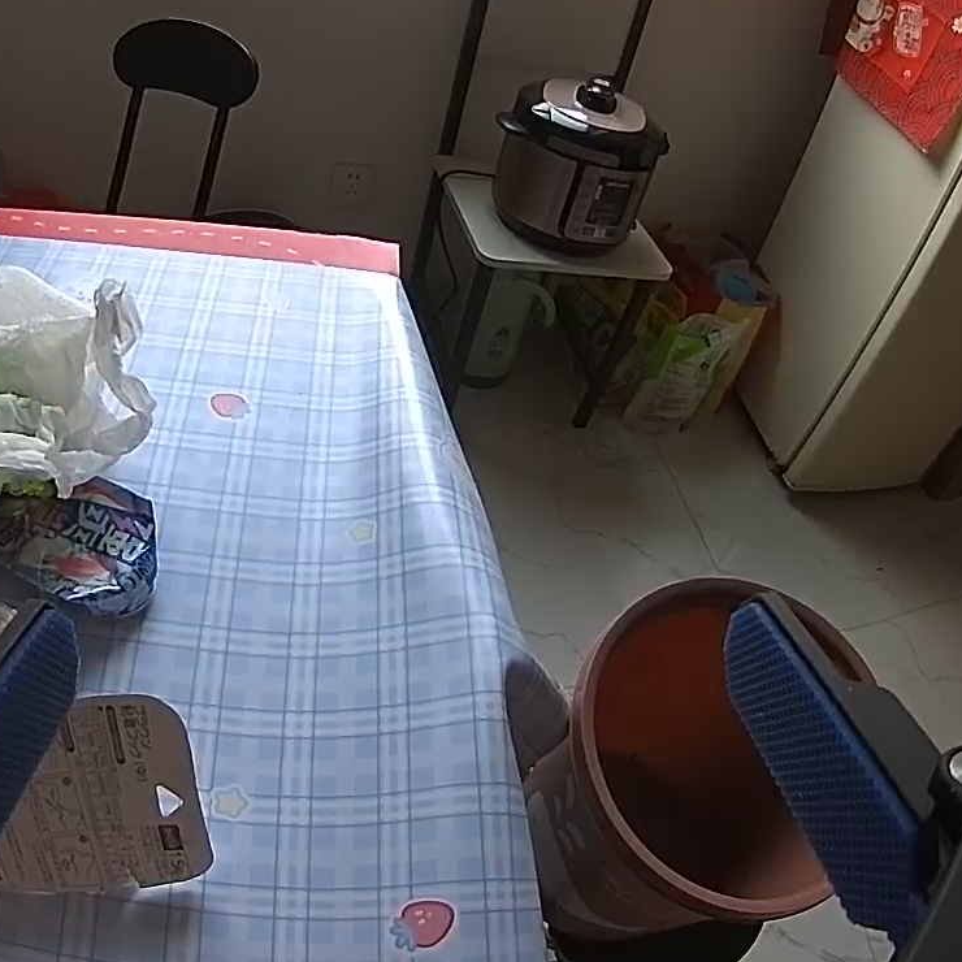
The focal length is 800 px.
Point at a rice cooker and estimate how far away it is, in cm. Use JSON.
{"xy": [581, 151], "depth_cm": 124.6}
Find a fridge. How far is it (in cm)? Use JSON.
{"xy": [914, 268], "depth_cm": 126.8}
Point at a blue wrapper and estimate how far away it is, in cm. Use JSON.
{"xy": [83, 550], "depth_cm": 43.9}
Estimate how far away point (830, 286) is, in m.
1.515
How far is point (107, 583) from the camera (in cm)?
41.9
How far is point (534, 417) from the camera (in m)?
1.705
